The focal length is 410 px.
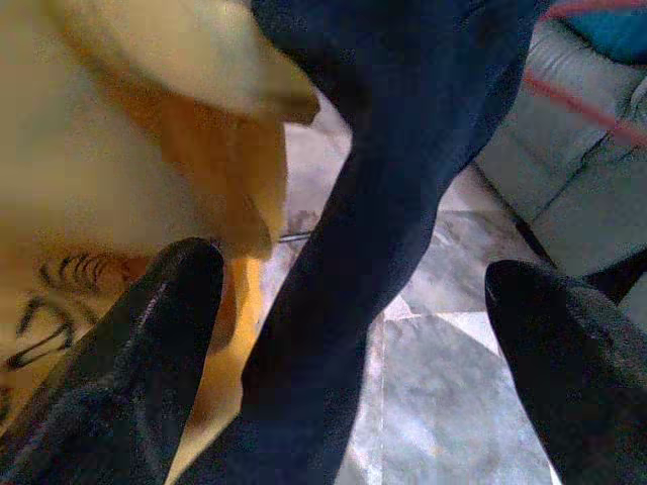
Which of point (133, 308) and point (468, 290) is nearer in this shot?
point (133, 308)

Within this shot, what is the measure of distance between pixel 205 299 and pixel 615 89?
925 millimetres

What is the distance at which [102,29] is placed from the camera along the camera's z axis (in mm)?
71

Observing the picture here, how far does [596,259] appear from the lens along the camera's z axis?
0.874 meters

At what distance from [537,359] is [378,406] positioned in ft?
2.428

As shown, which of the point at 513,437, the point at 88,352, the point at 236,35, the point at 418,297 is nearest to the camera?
the point at 88,352

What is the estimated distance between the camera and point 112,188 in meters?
0.088

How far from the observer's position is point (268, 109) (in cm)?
9.6

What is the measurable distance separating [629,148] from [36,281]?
96.2 centimetres

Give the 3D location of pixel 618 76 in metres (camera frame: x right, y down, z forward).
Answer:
(0.540, -0.312, 0.764)

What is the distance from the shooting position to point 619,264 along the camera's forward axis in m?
0.853

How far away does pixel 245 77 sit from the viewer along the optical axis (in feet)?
0.282

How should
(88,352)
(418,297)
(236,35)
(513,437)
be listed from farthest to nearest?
1. (418,297)
2. (513,437)
3. (236,35)
4. (88,352)

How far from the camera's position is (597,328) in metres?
0.066

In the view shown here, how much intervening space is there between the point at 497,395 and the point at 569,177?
49.0 cm

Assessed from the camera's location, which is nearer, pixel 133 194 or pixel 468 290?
pixel 133 194

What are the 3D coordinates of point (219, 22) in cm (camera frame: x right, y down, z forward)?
(-2.1, -4.3, 7.9)

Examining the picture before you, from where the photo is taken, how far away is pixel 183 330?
0.255 feet

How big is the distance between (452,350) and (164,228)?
0.840 m

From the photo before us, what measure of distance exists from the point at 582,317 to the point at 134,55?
0.092m

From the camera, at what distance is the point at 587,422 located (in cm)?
6.6

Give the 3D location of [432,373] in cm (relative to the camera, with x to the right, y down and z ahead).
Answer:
(20.6, 26.0, 81.7)

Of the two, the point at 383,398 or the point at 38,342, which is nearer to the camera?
the point at 38,342
